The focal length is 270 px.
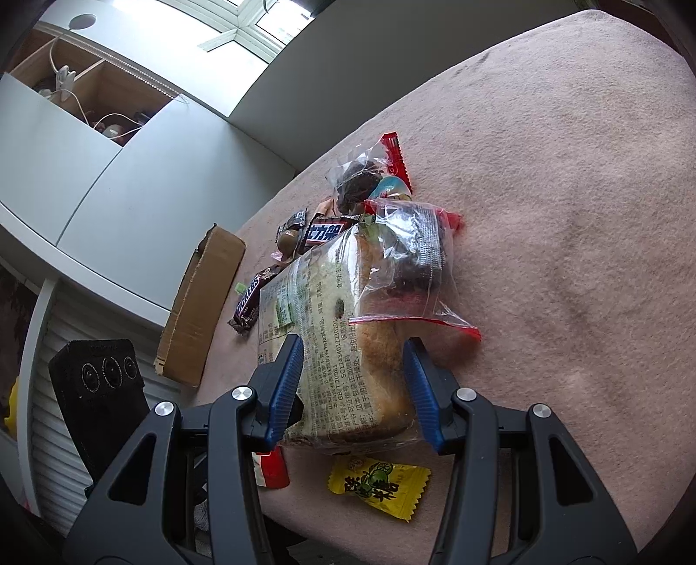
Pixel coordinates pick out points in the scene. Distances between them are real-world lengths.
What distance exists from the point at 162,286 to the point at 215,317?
23.2 centimetres

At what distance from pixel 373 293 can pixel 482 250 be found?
0.193 feet

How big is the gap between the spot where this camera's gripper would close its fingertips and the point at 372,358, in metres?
0.027

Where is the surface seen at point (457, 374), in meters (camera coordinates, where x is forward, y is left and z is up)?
(0.101, -0.046, -0.043)

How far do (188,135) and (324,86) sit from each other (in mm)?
418

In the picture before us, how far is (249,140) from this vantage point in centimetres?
77.1

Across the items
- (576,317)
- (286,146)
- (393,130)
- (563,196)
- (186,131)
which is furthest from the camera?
(286,146)

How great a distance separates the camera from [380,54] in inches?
20.22

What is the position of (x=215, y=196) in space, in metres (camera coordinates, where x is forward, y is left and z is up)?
(0.635, 0.362, 0.209)

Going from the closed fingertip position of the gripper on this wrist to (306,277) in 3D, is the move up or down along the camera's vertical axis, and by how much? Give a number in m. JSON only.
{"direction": "up", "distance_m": 0.035}

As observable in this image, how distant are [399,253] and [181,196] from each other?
65.9 centimetres

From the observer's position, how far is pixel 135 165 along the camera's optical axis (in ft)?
1.528

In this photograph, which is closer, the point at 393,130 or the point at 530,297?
the point at 530,297

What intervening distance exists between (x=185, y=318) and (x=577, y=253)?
1.363 feet

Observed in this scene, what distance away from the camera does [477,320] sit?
10.6 cm

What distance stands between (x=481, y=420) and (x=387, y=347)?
0.172 ft

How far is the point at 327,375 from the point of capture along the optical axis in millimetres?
111

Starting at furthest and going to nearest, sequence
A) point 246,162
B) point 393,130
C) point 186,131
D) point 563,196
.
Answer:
point 246,162 → point 186,131 → point 393,130 → point 563,196

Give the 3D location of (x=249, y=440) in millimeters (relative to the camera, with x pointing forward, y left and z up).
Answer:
(64, 30, -50)

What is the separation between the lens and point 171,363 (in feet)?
0.978

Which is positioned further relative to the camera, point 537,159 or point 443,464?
point 537,159

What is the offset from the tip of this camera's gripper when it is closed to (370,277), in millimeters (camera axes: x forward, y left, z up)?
(-11, -8, 35)

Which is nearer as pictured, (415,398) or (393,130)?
(415,398)

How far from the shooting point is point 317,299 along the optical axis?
0.440 feet

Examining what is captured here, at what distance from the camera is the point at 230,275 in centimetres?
39.3

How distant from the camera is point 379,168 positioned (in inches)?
7.33

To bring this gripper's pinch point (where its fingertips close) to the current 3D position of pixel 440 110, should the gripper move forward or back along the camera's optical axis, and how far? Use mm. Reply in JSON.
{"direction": "forward", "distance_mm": 70}
